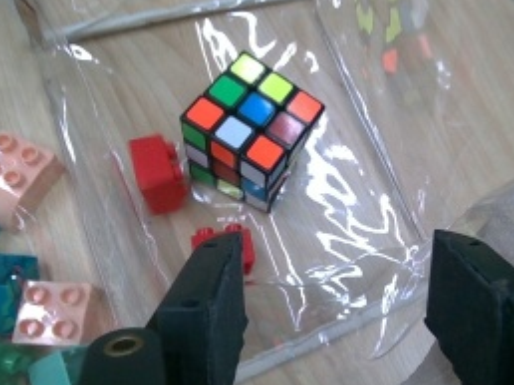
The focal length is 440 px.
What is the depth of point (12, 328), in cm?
21.2
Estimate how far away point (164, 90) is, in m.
0.283
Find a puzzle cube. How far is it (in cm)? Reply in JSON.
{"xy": [254, 114], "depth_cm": 22.6}
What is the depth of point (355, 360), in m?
0.257
